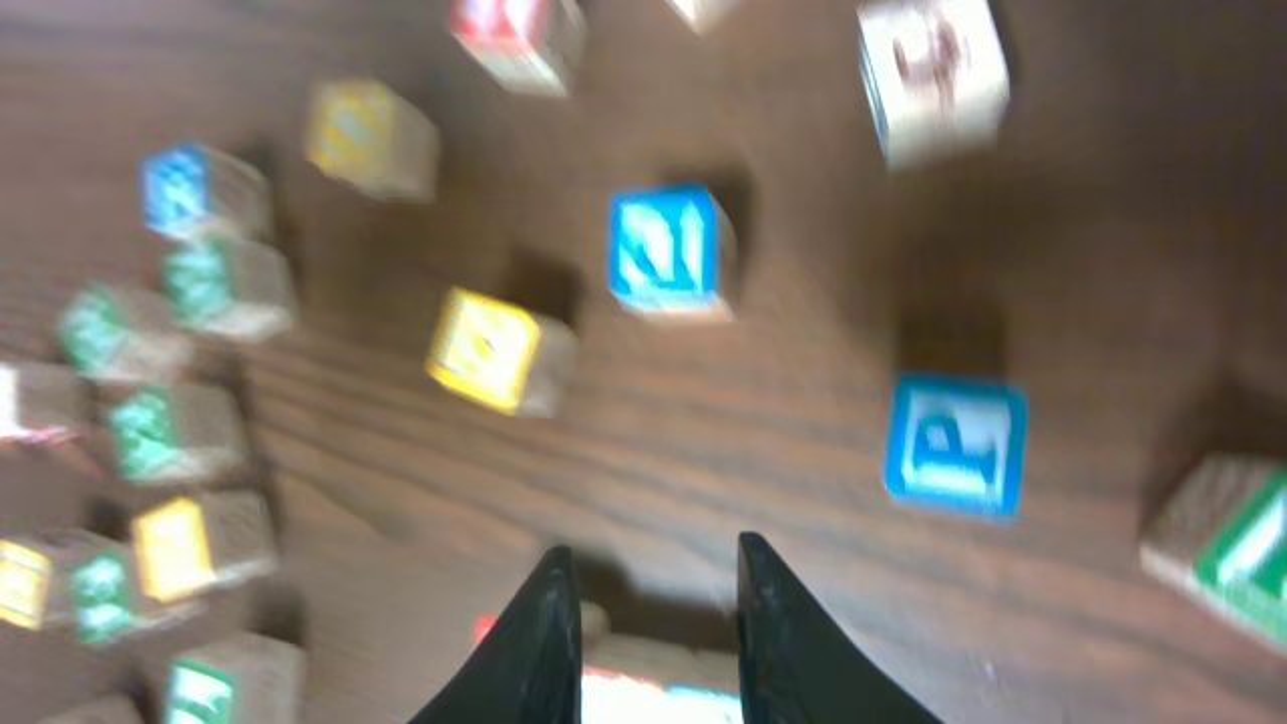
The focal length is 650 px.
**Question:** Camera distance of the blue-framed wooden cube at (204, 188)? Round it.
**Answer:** Approx. 10 inches

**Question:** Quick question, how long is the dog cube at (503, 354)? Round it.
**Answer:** Approx. 2 inches

